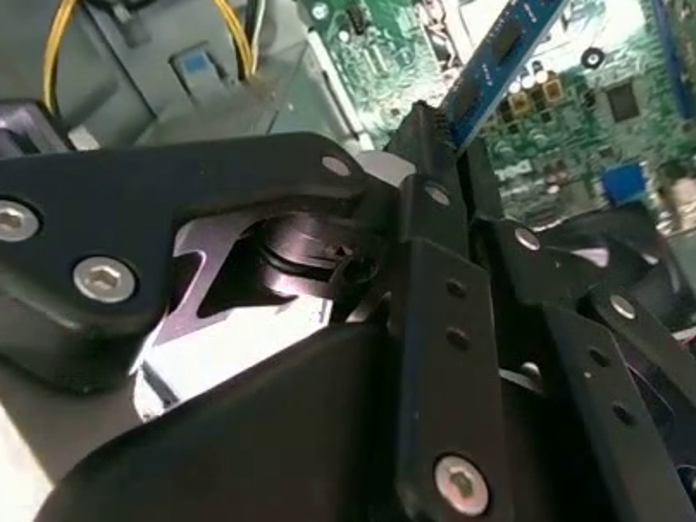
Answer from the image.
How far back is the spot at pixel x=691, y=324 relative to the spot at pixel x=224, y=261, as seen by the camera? About 13.9 cm further away.
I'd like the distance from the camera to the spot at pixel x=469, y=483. The camera is 6.8 cm from the spot at pixel x=469, y=483.
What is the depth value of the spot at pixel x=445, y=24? About 32.7 cm from the camera.
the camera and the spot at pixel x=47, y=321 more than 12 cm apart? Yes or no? No.
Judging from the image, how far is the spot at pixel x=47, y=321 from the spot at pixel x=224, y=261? roughly 4.4 cm
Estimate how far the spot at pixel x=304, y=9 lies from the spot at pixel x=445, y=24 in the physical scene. They're about 7.3 cm apart.
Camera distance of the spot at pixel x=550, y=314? The camera is 10.1 cm from the spot at pixel x=550, y=314.
